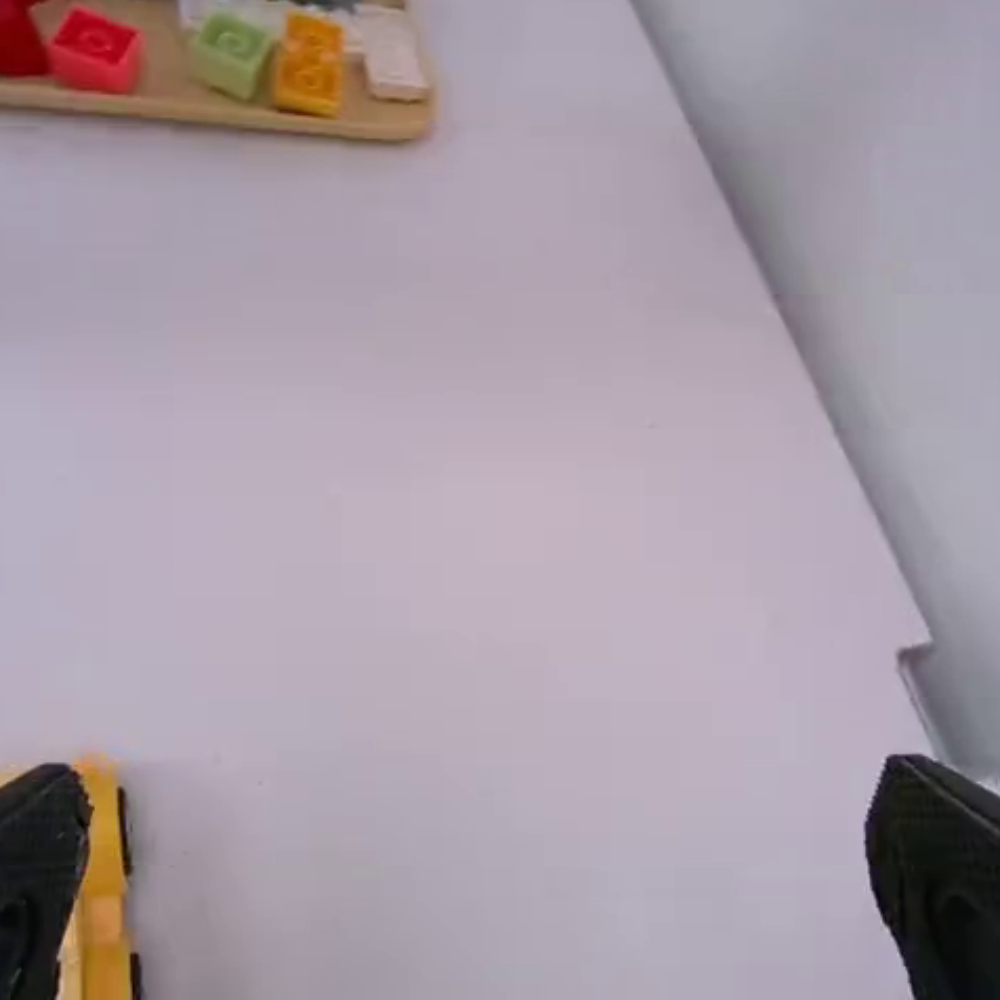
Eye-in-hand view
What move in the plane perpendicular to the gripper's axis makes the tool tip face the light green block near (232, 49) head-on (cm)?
left by 12.8, up by 10.0
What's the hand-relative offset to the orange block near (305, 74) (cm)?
left by 9.2, up by 8.8, forward by 40.6
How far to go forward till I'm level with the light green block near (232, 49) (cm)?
40.2
